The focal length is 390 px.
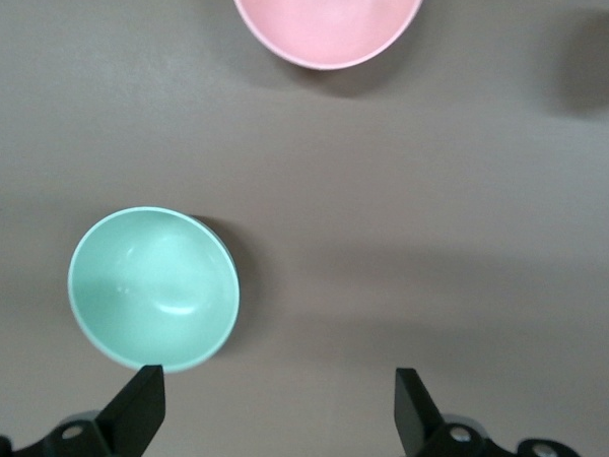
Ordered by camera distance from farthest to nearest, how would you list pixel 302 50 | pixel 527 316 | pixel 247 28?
pixel 527 316 → pixel 247 28 → pixel 302 50

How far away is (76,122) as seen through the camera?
0.337 metres

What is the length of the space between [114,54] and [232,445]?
0.375 metres

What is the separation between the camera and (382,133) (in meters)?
0.330

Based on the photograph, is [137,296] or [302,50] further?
[137,296]

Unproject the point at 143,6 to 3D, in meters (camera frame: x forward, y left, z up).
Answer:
(0.319, 0.130, 0.180)

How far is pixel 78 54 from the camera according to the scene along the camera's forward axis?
0.327m

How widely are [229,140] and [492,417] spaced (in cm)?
35.8

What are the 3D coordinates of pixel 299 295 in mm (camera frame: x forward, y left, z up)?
(357, 4, -61)

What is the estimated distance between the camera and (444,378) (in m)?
0.366

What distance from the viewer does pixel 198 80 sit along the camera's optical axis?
32.7cm

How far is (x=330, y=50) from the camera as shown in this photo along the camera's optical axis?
0.982 feet

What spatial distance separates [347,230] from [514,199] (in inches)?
5.76

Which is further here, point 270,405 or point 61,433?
point 270,405

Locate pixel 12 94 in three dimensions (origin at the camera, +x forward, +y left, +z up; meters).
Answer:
(0.334, 0.247, 0.113)

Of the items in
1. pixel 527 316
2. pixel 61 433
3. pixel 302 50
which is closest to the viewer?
pixel 61 433

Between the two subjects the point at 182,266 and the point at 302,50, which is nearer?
the point at 302,50

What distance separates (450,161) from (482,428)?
10.19 inches

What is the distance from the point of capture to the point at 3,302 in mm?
368

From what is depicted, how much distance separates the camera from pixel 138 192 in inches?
13.63

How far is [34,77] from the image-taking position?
1.086 feet

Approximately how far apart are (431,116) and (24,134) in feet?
1.142

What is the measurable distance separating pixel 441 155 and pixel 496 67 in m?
0.083
